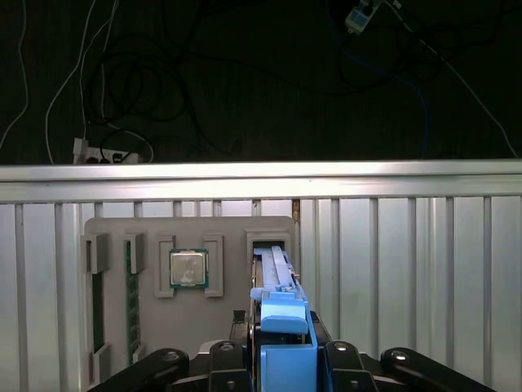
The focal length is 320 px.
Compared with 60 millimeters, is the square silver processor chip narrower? yes
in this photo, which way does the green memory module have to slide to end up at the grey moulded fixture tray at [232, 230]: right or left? right
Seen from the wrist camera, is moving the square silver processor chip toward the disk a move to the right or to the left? right
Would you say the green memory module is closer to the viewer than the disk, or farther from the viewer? farther
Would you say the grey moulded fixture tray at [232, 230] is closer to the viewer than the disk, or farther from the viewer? farther
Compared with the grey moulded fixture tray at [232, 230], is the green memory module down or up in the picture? down
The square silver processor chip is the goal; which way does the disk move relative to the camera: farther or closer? farther
